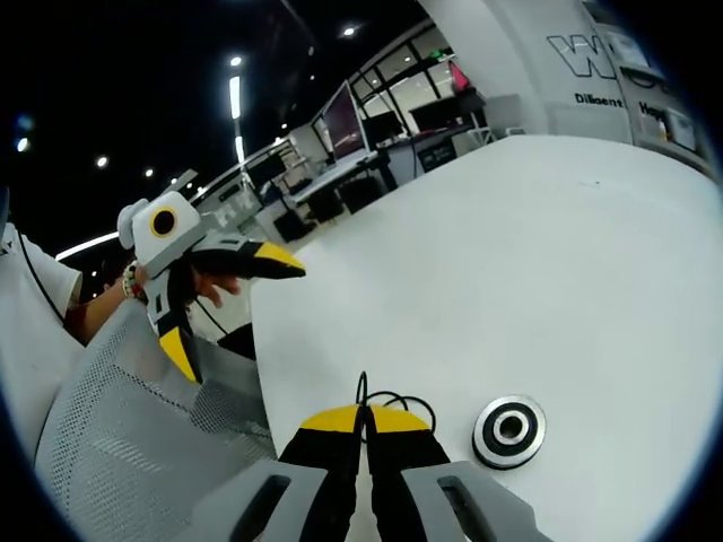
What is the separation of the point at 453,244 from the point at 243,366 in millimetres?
312

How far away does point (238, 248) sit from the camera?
0.614ft

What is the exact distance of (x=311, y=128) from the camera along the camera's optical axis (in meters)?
4.34

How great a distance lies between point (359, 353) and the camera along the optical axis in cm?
21.2

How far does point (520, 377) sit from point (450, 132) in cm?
232.1

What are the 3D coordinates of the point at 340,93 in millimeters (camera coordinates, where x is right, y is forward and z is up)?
(-73, 544, 581)

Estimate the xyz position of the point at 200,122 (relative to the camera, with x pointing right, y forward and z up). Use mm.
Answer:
(-2399, 2241, 2391)

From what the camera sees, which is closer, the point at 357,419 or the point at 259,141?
the point at 357,419

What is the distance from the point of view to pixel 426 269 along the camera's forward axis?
27.0 centimetres

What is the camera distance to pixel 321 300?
318mm

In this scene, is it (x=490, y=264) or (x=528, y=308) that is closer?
(x=528, y=308)

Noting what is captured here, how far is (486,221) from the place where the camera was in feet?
0.97

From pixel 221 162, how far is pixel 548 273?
5.44m

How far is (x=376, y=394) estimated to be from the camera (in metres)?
0.17

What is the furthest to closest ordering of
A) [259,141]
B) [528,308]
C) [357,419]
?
[259,141]
[528,308]
[357,419]

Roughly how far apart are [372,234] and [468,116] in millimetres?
2359

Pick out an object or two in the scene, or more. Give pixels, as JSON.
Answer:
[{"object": "mesh chair", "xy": [137, 429]}, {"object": "black ring", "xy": [392, 398]}]

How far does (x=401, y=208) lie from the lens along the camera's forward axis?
47.4 centimetres
